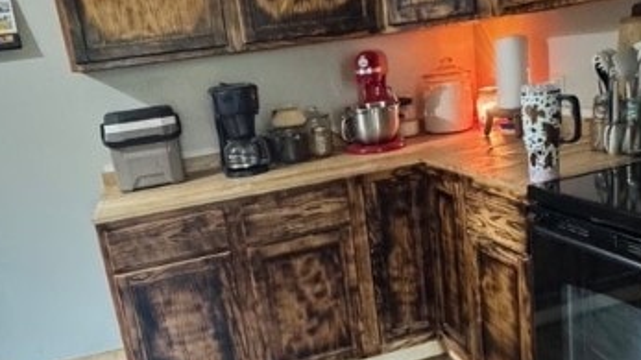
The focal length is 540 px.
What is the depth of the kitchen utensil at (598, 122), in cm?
170.7
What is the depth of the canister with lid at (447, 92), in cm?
248.6
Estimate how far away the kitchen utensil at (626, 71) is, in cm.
161.1
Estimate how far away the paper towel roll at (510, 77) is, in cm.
221.2
